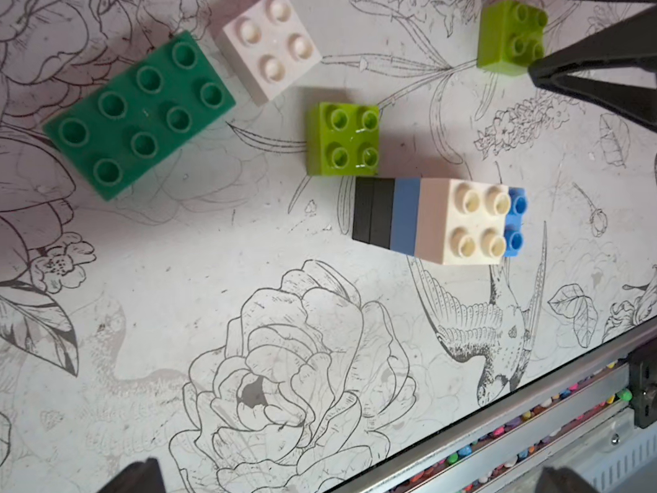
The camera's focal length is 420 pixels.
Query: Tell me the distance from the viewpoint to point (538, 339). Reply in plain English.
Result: That's 300 mm.
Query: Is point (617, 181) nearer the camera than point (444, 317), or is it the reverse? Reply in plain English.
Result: Looks like point (444, 317).
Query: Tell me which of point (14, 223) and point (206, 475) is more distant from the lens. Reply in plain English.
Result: Farther: point (206, 475)
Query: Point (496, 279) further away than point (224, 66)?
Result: Yes.
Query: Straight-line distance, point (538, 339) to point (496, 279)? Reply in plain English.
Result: It's about 67 mm.
